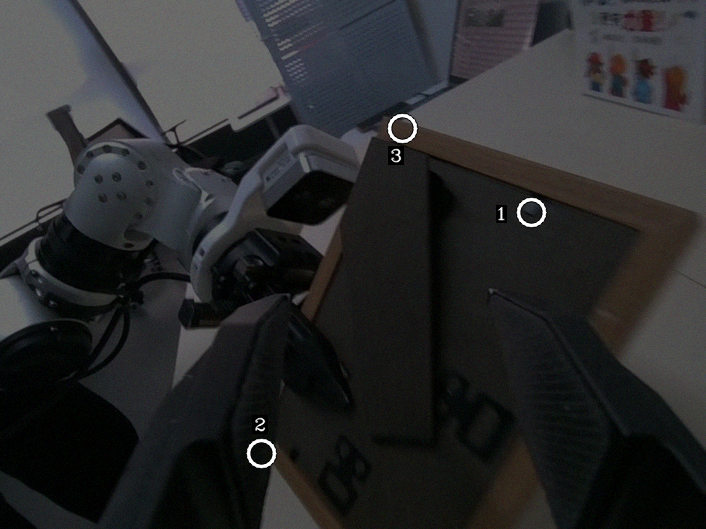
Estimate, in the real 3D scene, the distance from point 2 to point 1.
roughly 120 mm
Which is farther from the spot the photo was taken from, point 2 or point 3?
point 3
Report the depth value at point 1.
roughly 149 mm
